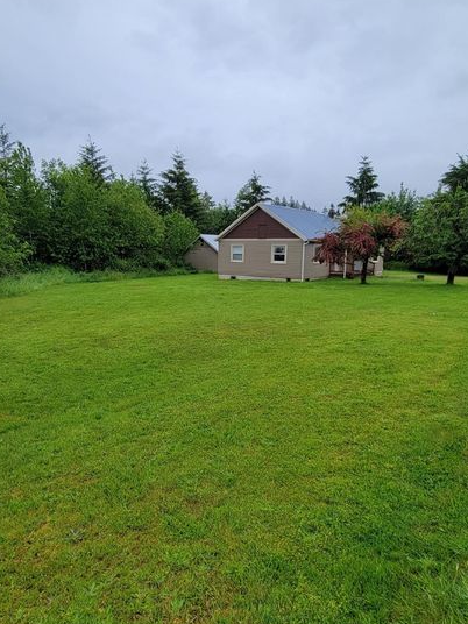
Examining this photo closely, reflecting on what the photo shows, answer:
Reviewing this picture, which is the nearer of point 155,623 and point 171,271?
point 155,623

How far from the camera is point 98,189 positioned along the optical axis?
2502 cm

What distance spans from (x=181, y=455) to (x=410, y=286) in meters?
17.2

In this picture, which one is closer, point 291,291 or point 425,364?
point 425,364

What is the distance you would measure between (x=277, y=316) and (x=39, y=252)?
706 inches

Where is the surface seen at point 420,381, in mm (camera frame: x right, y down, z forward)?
(2443, 906, 5103)

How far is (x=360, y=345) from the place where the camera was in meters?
7.03

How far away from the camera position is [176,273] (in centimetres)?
2779

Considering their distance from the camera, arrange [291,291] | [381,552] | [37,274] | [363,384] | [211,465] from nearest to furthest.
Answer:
[381,552], [211,465], [363,384], [291,291], [37,274]

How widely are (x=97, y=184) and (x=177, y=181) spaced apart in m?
15.0

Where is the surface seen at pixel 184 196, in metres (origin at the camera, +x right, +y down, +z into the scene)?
(-5.02, -11.76, 39.96)

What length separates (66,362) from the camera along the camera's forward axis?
6.23 meters

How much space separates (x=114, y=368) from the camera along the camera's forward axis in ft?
19.5

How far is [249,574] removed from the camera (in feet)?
6.83

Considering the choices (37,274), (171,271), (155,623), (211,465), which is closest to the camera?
(155,623)

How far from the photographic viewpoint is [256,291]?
15.9m

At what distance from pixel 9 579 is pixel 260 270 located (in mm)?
20544

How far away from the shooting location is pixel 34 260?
2216 cm

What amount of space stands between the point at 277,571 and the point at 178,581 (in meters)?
0.54

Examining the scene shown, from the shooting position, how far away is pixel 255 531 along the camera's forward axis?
2.42m

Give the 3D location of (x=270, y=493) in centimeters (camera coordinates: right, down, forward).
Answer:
(27, 131, 281)

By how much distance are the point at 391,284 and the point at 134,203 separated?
16.4 meters

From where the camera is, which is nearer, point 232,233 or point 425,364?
point 425,364
